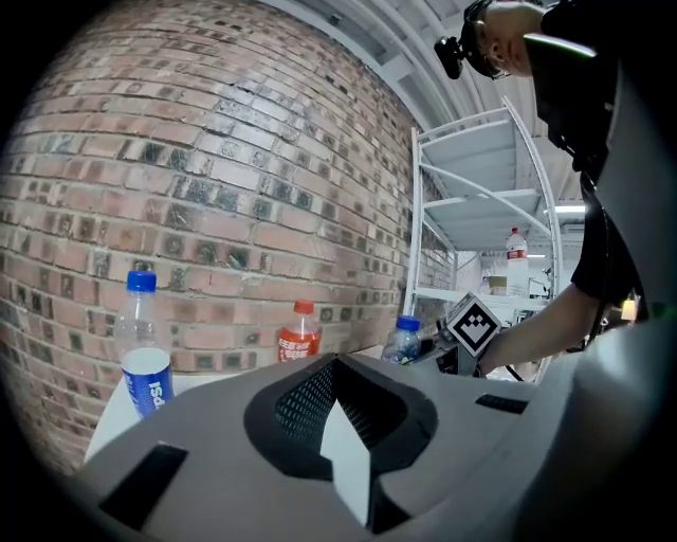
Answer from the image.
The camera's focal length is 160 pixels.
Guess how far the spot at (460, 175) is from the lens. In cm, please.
~90.7 centimeters.

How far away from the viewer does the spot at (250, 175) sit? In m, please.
~0.320 meters.

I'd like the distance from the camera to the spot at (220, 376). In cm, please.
~28.3 centimeters.

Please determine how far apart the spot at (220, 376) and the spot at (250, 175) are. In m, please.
~0.482 meters.

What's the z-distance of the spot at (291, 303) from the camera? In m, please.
~0.402 meters.

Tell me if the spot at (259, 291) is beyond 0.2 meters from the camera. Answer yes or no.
Yes.

